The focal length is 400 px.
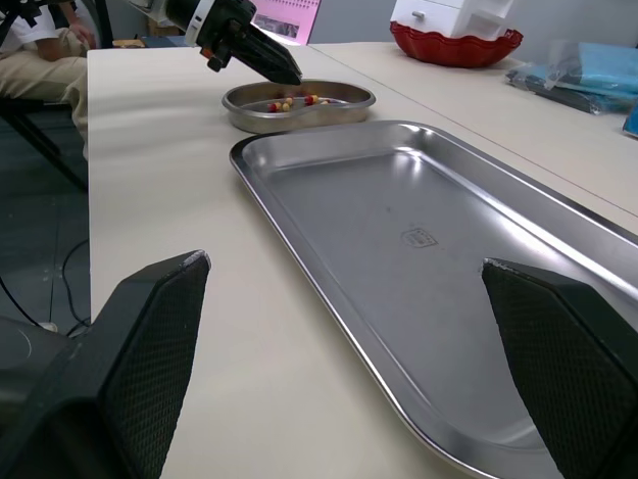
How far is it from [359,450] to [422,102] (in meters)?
0.48

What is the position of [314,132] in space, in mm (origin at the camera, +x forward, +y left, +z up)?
(358, 4, 96)

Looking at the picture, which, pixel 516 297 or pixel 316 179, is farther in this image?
pixel 316 179

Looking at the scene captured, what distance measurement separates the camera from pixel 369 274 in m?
0.24

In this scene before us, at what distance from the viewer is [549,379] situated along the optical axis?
74mm

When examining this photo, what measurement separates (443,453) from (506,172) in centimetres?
25.7

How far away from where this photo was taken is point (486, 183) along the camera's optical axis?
34.2cm

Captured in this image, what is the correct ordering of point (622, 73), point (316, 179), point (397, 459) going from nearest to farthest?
point (397, 459) → point (316, 179) → point (622, 73)

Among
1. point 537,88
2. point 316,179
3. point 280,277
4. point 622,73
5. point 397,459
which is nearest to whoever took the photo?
point 397,459

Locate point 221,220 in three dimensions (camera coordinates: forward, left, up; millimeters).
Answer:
(283, 70, 14)

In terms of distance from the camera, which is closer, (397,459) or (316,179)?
(397,459)

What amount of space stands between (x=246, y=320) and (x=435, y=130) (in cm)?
27.6

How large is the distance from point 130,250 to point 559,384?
24.3cm

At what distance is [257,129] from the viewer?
40.4cm

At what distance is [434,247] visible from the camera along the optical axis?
0.27m

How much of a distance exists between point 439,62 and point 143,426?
30.85 inches

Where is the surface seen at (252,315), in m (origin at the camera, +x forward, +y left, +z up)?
(0.211, 0.035, -0.040)

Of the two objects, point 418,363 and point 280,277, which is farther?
point 280,277

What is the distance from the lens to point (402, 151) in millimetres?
391

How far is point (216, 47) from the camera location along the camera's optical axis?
1.307ft

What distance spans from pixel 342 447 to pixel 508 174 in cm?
26.1

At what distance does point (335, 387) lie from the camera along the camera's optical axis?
0.586ft

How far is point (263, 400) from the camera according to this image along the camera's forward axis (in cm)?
17.1
